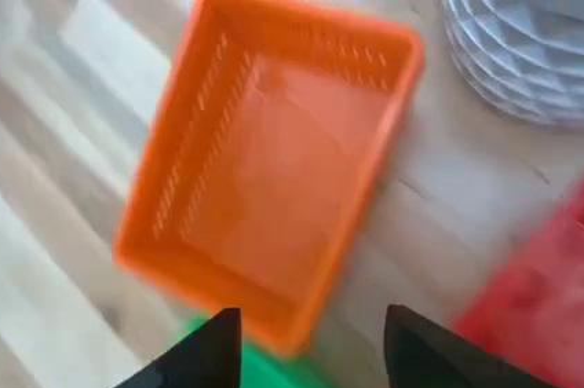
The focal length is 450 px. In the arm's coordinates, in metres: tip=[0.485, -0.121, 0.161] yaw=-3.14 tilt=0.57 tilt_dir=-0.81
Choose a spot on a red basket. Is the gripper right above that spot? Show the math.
Red basket: at (570, 303)
Where the gripper would land: (401, 292)
Offset right in the image ≈ 0.087 m
Offset up in the image ≈ -0.004 m
Image right, in the arm's axes = (cos(yaw), sin(yaw)) = (cos(-3.14), sin(-3.14)) = (-1.000, -0.002)
Image up, in the arm's axes = (-sin(yaw), cos(yaw)) = (0.002, -1.000)
Move = offset right × image right + offset up × image up = 0.087 × (-1.000, -0.002) + (-0.004) × (0.002, -1.000) = (-0.087, 0.004) m
Target = tip + move = (0.485, -0.121) + (-0.087, 0.004) = (0.398, -0.117) m
Length of the move = √((-0.087)² + 0.004²) = 0.087 m
Lined up (within 0.02 m)? 0.087 ≥ 0.02, so no
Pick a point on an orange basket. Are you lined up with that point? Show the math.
Orange basket: at (266, 164)
Where the gripper would land: (401, 292)
Offset right in the image ≈ -0.082 m
Offset up in the image ≈ 0.081 m
Image right, in the arm's axes = (cos(yaw), sin(yaw)) = (cos(-3.14), sin(-3.14)) = (-1.000, -0.002)
Image up, in the arm's axes = (-sin(yaw), cos(yaw)) = (0.002, -1.000)
Move = offset right × image right + offset up × image up = -0.082 × (-1.000, -0.002) + 0.081 × (0.002, -1.000) = (0.082, -0.081) m
Target = tip + move = (0.485, -0.121) + (0.082, -0.081) = (0.567, -0.202) m
Length of the move = √(0.082² + (-0.081)²) = 0.115 m
Lined up (within 0.02 m)? 0.115 ≥ 0.02, so no
